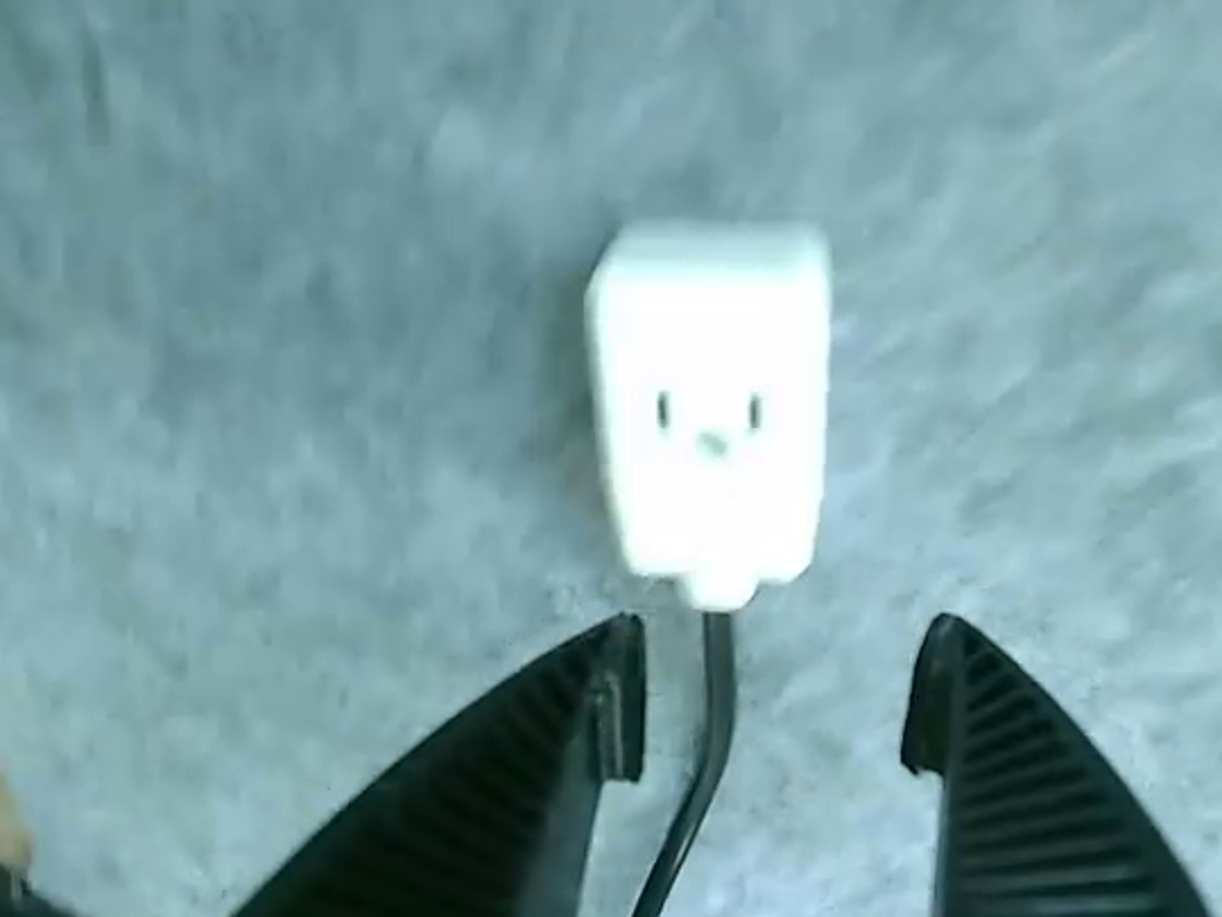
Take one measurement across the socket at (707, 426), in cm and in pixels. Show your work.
Actual size ≈ 5.6 cm
Edge pixels: (707, 225), (707, 610)
Size in the image = 610 − 225 = 385 px
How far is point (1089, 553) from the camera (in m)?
0.17
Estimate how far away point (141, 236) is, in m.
0.14
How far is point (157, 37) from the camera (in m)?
0.13
